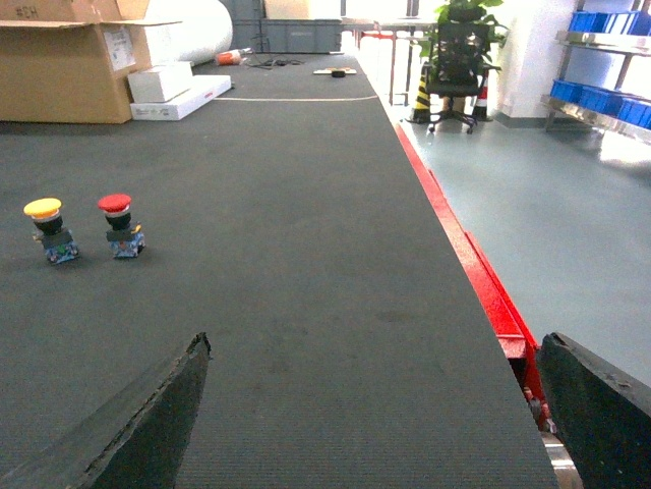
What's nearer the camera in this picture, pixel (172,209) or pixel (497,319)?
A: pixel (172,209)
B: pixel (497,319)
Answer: B
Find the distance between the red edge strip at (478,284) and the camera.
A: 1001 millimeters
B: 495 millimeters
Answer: B
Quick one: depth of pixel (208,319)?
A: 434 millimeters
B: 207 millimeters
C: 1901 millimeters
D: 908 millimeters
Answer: A
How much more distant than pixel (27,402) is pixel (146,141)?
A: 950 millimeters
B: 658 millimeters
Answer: B
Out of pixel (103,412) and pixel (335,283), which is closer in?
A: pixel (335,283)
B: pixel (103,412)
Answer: B
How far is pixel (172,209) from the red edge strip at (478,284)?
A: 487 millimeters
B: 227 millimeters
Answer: A
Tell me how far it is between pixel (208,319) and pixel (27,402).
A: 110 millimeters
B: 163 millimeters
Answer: B
